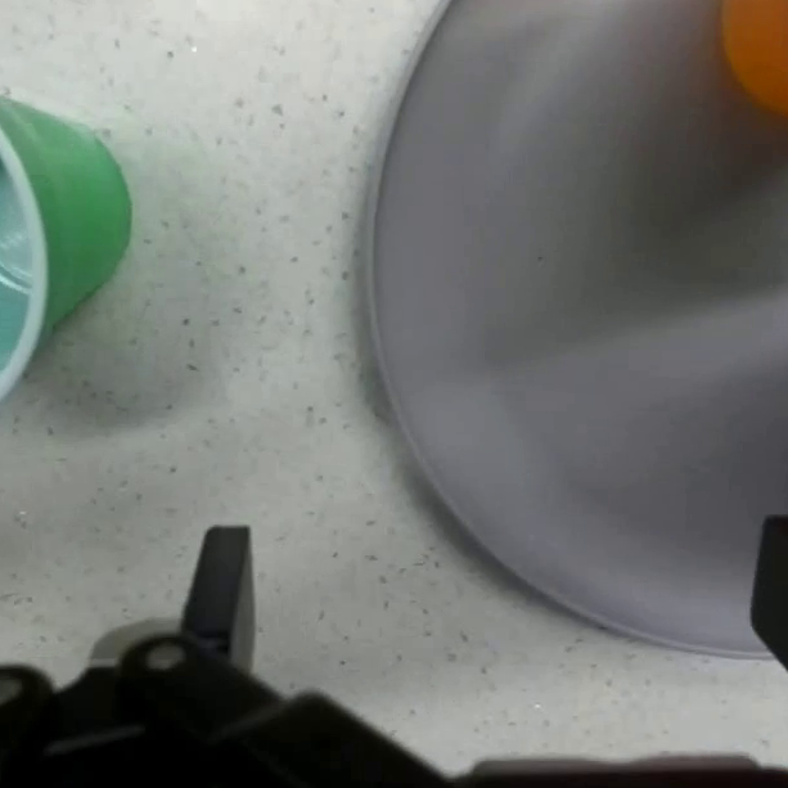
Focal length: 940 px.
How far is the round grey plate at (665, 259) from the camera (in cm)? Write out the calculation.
True span: about 17.5 cm
Edge pixels: (722, 652), (766, 115)
Span in pixels = sqrt((766 - 722)^2 + (652 - 115)^2) = 539 px
Depth = focal length * true span / span in pixels = 940 * 17.5 / 539 = 30.5 cm
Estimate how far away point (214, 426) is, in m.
0.329
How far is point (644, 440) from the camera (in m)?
0.311
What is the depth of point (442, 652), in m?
0.348
